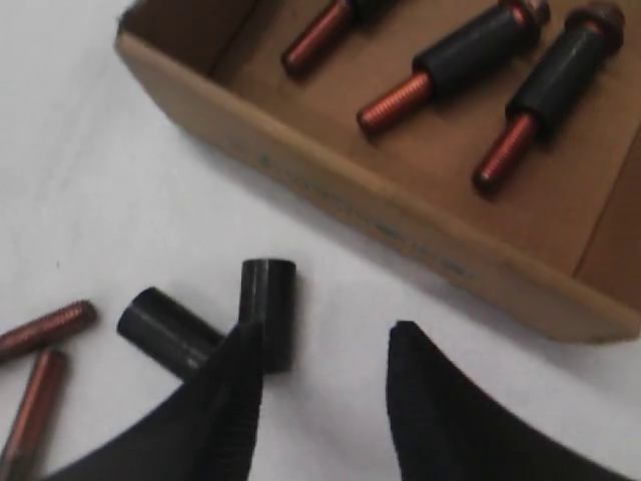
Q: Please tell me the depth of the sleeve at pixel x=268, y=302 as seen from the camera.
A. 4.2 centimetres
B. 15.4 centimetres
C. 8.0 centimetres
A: B
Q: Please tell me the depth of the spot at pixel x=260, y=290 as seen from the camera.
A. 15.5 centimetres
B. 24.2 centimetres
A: A
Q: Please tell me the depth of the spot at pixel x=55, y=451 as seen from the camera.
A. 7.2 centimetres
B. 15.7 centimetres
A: B
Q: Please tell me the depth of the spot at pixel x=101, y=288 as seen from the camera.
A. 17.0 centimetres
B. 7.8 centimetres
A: A
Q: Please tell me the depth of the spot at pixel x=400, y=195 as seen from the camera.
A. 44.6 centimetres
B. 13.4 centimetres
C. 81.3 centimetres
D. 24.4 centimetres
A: B
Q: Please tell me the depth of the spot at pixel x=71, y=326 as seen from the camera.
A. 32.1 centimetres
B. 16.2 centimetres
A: B
